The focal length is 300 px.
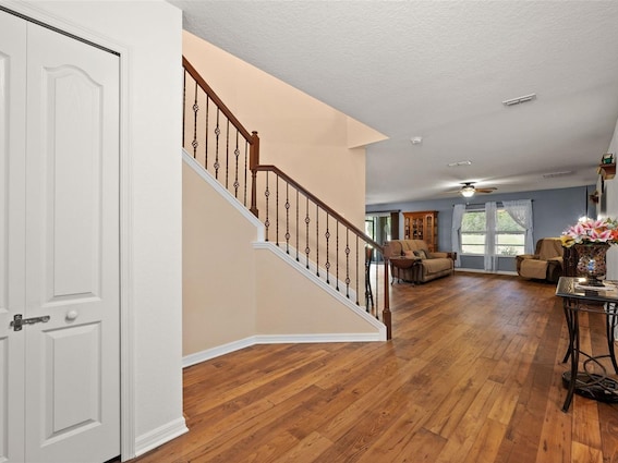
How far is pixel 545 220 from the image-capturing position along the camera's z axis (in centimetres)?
864

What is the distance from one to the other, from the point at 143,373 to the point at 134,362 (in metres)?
0.09

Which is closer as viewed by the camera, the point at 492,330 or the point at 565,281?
the point at 565,281

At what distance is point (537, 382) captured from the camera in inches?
94.9

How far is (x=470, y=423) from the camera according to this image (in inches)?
74.3

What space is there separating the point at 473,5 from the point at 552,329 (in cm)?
387

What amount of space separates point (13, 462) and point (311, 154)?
412 centimetres

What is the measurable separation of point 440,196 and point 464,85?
25.9ft

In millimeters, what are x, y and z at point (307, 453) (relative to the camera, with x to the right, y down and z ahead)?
(-6, 1191, 1621)

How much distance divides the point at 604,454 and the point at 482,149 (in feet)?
13.4

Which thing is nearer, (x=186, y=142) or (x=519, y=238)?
(x=186, y=142)

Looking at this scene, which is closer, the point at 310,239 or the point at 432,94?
the point at 432,94

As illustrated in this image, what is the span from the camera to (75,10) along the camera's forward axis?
56.5 inches

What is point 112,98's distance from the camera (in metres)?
1.56

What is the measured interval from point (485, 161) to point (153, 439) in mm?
5976

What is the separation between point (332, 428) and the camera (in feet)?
6.02

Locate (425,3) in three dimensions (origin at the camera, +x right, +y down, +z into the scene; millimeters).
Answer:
(682, -1333, 1769)

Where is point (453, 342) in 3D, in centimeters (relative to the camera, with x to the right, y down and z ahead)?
(160, 122, 333)

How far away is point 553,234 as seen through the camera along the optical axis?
28.0ft

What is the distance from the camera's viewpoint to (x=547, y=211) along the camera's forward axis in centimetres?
861

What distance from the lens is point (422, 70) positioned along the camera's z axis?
2.47 metres

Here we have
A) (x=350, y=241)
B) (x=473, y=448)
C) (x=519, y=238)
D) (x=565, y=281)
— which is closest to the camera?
(x=473, y=448)

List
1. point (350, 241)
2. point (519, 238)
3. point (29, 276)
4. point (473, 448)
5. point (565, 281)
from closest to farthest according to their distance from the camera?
point (29, 276)
point (473, 448)
point (565, 281)
point (350, 241)
point (519, 238)
